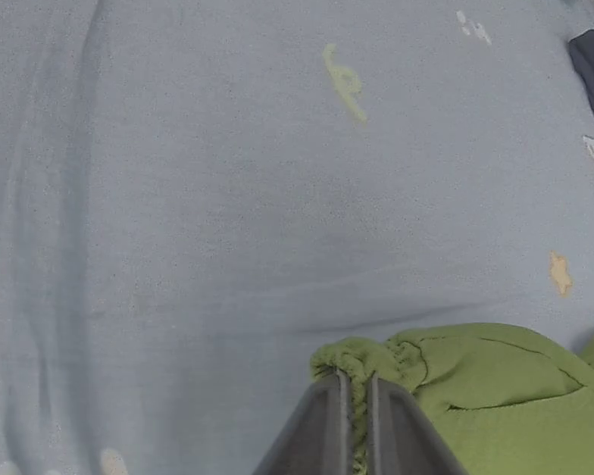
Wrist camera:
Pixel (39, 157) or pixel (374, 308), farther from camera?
Pixel (374, 308).
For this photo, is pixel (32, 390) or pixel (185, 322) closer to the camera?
Pixel (32, 390).
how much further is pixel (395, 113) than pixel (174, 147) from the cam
6.9 cm.
